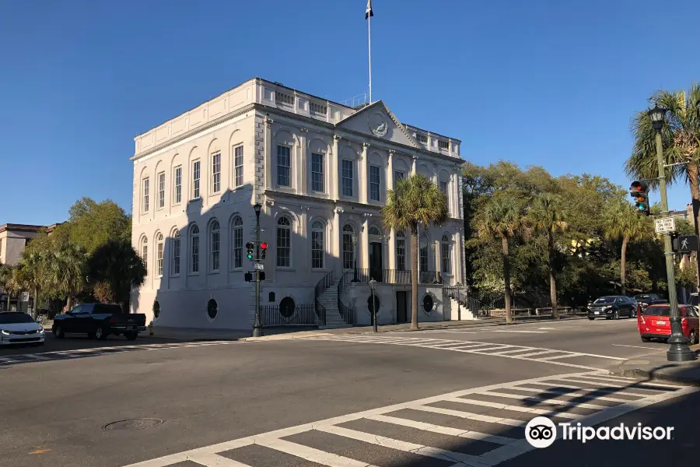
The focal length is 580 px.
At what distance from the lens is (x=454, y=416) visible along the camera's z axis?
843cm

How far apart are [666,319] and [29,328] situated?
24487mm

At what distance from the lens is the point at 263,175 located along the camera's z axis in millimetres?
35781

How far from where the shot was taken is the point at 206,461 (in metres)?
6.26

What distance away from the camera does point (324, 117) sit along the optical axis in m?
40.0

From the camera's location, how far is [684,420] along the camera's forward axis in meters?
8.17

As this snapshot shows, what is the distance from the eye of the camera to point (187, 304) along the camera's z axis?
130 feet

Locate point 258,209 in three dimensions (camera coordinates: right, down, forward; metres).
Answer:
(-4.73, -1.23, 30.00)

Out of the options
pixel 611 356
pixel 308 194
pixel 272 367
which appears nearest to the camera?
pixel 272 367

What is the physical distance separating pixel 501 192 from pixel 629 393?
151ft

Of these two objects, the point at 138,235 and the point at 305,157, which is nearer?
the point at 305,157

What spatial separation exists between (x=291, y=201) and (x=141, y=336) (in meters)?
12.1

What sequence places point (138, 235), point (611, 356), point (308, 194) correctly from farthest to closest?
point (138, 235), point (308, 194), point (611, 356)

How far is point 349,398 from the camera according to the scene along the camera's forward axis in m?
10.2

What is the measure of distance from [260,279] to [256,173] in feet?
27.3

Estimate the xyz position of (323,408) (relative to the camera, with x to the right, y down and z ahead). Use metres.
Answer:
(-0.42, 2.81, 9.33)

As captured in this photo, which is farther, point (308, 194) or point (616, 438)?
point (308, 194)

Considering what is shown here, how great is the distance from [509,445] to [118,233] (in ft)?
195

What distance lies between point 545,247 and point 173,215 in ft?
101

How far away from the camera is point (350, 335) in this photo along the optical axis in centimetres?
2862

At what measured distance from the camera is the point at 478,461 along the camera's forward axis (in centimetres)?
616

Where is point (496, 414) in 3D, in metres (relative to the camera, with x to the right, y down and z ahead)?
(2.17, 2.68, 8.59)

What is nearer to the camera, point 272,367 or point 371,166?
point 272,367
